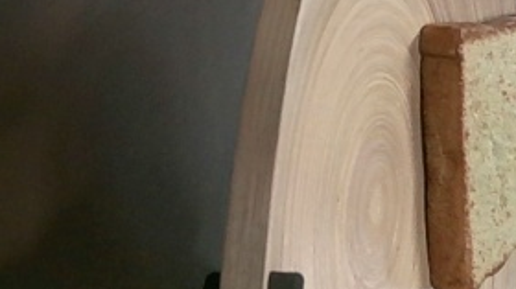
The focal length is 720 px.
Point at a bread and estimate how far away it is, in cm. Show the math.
Position in the image: (507, 91)
Endpoints: (504, 17), (514, 247)
Size in the image = √((514 - 504)² + (247 - 17)²) = 230 px
True size ≈ 10.3 cm
Distance from the camera = focal length × true size / size in the image = 720 × 10.3 / 230 = 32.2 cm
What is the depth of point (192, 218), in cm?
24.9
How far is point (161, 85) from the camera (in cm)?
23.4
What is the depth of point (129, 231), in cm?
21.1
